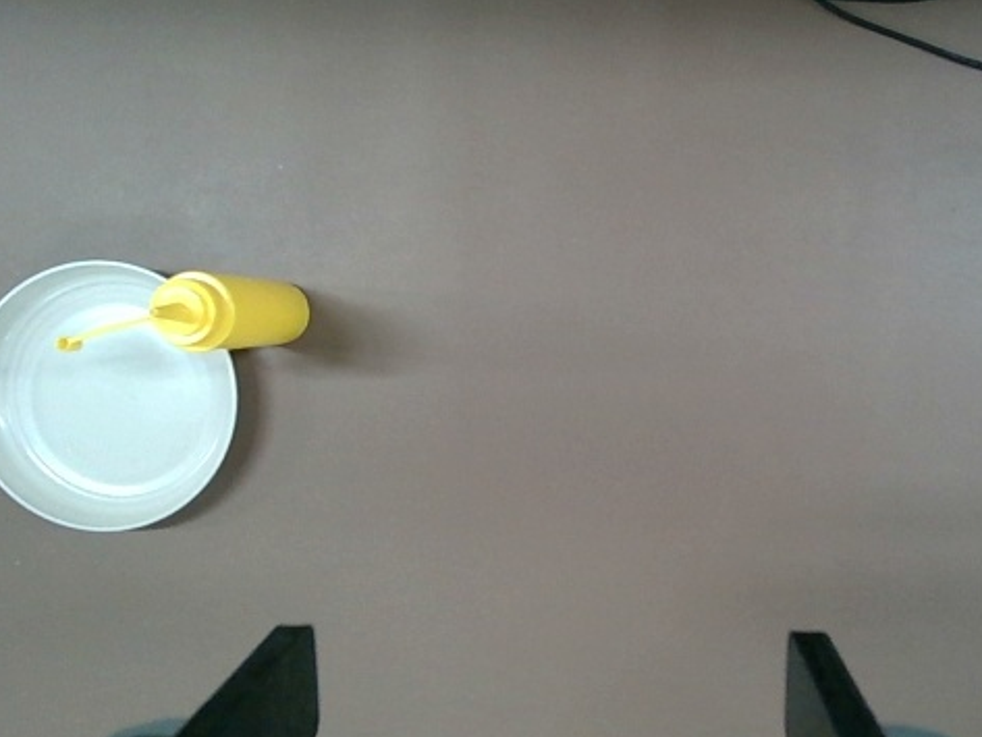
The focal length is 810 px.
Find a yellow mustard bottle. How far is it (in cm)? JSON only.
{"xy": [235, 310], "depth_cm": 47.5}
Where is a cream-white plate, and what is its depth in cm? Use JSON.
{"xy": [100, 395], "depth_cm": 60.1}
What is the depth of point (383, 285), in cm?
60.7
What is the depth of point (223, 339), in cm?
47.5
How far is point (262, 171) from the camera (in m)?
0.603
